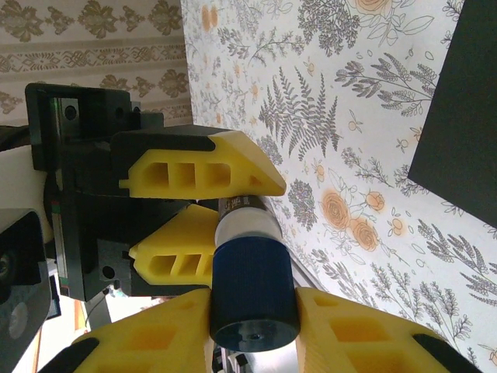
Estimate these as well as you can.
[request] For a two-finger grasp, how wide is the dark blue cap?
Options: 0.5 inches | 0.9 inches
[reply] 0.9 inches
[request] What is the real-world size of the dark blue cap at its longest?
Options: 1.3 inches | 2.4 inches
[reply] 1.3 inches
